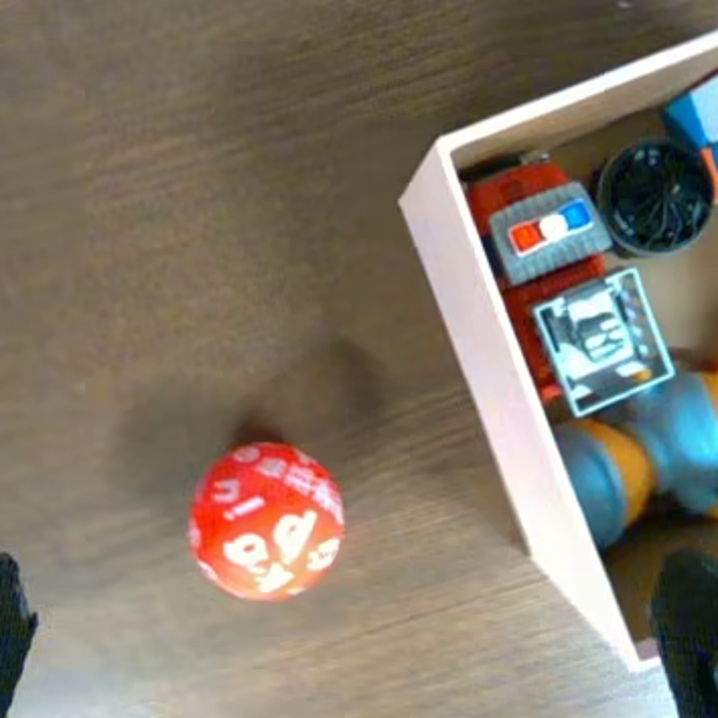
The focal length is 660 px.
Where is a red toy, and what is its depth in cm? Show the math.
Location: (266, 532)
Edge pixels: (265, 443), (265, 599)
Span in the image = 599 − 443 = 156 px
Actual span ≈ 6.1 cm
Depth = focal length × actual span / span in the image = 660 × 6.1 / 156 = 25.8 cm
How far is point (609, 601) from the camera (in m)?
0.214
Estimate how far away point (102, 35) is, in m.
0.304
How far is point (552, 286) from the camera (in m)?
0.246
